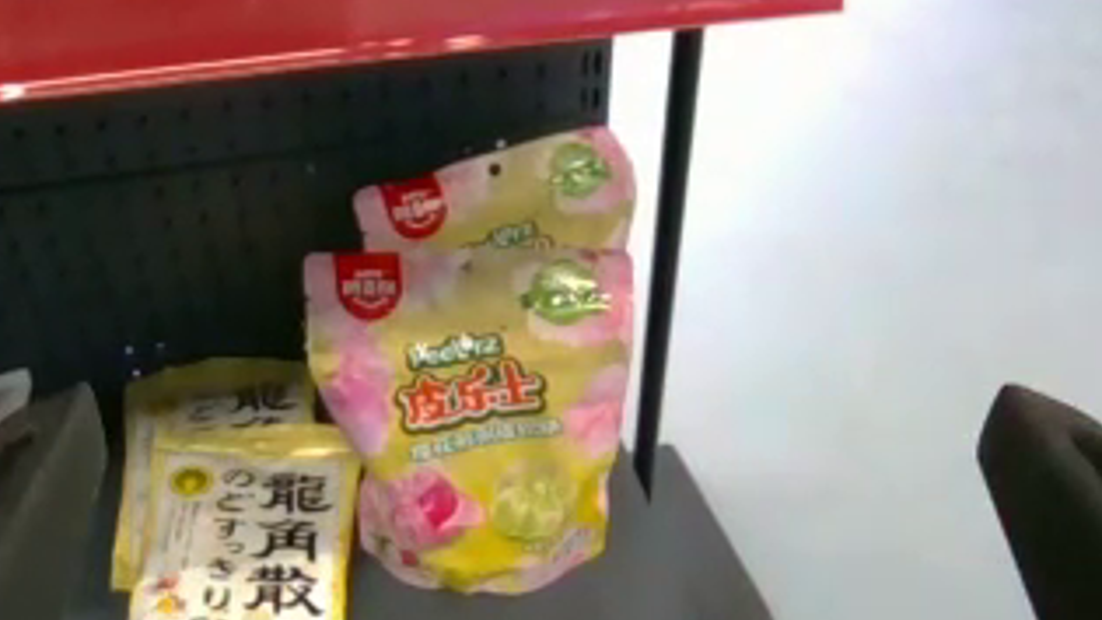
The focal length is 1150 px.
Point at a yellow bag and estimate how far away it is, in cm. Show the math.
Pixel: (236, 618)
Edges: (141, 553), (346, 570)
Size in pixels = sqrt((346 - 141)**2 + (570 - 553)**2) = 206 px
Actual size ~ 12.2 cm
Depth = focal length * actual size / size in pixels = 1150 * 12.2 / 206 = 68.1 cm
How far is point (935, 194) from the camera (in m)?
1.845
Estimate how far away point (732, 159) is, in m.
1.896
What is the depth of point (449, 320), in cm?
60.3
